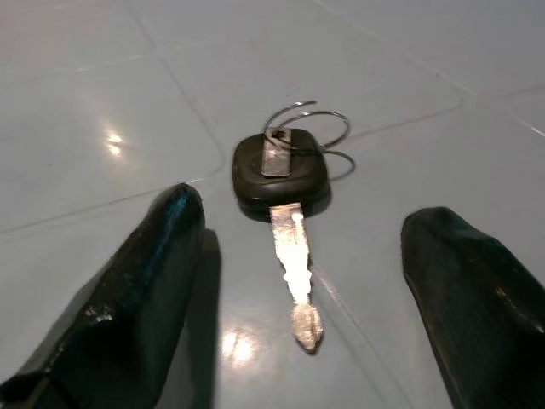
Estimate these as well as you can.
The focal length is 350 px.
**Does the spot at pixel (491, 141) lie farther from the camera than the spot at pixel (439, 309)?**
Yes

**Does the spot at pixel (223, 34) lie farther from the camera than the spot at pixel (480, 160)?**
Yes

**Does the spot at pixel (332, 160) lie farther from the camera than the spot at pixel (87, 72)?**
No

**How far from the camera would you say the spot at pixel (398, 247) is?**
Close to 105mm.

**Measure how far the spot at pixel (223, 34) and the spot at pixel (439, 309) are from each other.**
approx 188mm

